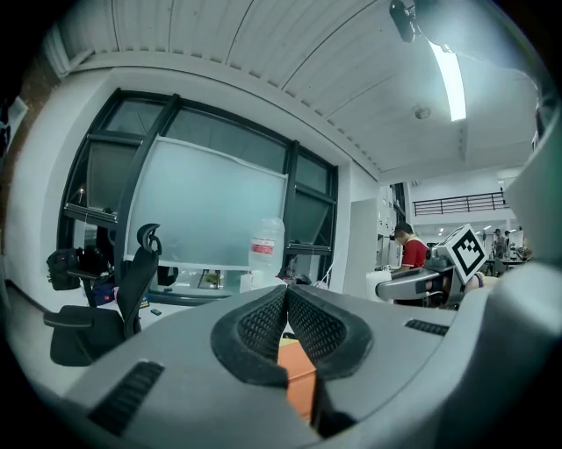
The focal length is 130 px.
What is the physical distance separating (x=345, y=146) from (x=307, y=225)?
1.433 m

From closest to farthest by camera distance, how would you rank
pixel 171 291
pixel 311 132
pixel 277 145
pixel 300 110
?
pixel 171 291, pixel 300 110, pixel 311 132, pixel 277 145

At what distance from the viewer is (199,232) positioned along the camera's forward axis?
3.886 ft

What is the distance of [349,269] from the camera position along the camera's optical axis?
1701mm

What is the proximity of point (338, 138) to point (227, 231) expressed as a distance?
2033mm

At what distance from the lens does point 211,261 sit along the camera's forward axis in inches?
48.38

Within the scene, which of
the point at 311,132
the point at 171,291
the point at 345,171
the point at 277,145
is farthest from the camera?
the point at 345,171

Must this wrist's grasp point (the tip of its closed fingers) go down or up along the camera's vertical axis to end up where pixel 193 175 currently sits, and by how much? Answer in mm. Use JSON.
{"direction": "up", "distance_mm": 527}

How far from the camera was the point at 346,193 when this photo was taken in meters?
1.974

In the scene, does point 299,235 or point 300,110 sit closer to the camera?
point 300,110

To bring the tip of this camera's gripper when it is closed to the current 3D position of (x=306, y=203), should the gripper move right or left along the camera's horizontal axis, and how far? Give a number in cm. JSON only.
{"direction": "right", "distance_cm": 35.0}

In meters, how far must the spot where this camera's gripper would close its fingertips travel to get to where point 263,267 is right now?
0.839

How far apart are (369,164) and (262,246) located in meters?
2.648

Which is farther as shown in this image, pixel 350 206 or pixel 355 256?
pixel 350 206

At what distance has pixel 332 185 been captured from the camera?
2.224 m

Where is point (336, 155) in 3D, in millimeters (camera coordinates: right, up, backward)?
(872, 1080, -1917)

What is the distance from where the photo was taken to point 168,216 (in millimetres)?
1028

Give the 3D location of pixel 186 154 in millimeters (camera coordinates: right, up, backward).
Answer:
(-986, 703, -1110)

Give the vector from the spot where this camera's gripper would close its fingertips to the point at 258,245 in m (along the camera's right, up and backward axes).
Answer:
(-0.174, -0.110, -0.806)

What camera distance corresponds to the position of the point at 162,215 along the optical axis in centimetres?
100.2

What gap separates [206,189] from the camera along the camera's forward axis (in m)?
1.228

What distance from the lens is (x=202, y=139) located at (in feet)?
4.107

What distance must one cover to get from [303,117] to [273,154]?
63.1 centimetres

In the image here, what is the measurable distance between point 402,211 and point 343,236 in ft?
18.410

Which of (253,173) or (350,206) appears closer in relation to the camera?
(253,173)

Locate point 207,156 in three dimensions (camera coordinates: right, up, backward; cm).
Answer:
(-79.5, 70.8, -122.5)

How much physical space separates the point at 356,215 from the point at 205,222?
192.2 centimetres
